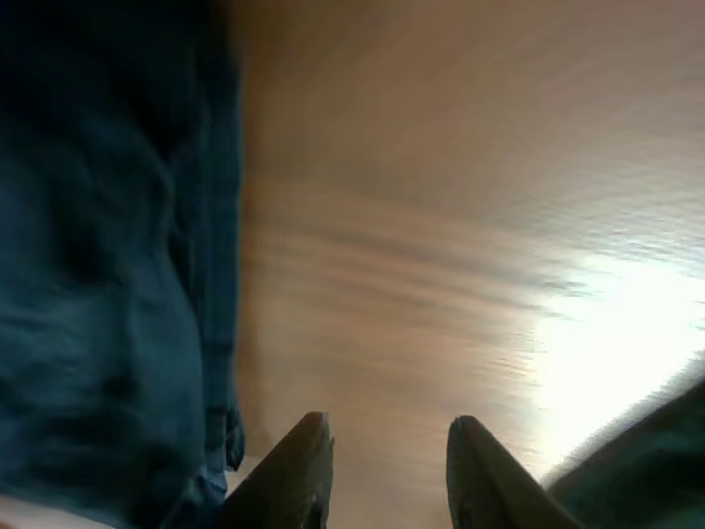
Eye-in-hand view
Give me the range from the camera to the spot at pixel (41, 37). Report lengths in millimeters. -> about 153 mm
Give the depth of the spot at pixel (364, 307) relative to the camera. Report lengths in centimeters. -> about 18.3 cm
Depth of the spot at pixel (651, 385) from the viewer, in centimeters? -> about 17.2 cm
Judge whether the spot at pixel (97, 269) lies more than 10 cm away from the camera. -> yes
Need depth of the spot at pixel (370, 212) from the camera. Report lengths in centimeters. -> about 16.1 cm
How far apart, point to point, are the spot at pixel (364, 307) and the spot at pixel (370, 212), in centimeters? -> about 4.1 cm
